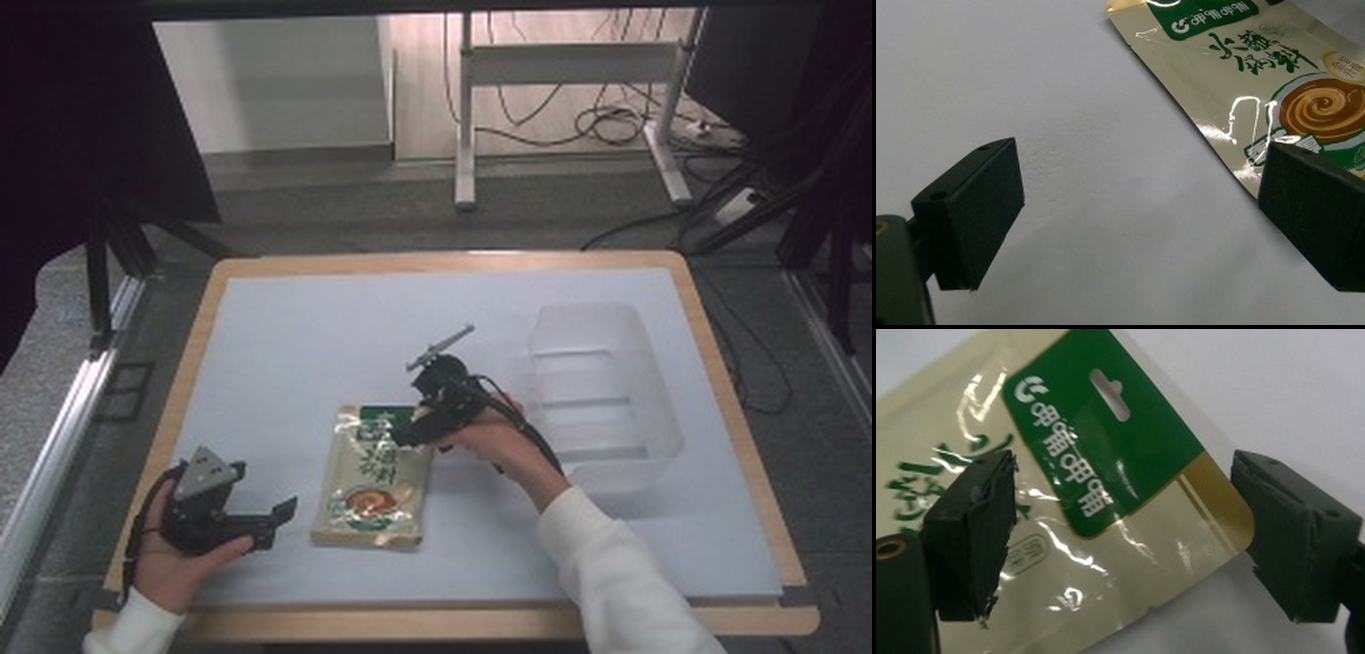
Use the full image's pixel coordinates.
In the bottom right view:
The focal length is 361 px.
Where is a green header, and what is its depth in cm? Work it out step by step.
Position in the image: (1106, 441)
Edge pixels: (1042, 468), (1149, 380)
Span in pixels = sqrt((1149 - 1042)^2 + (468 - 380)^2) = 139 px
Real span ≈ 4.7 cm
Depth = focal length * real span / span in pixels = 361 * 4.7 / 139 = 12.2 cm
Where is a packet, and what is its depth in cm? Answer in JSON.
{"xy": [909, 506], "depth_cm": 12.6}
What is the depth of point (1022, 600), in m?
0.110
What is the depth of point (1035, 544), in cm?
11.6
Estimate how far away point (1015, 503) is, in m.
0.123
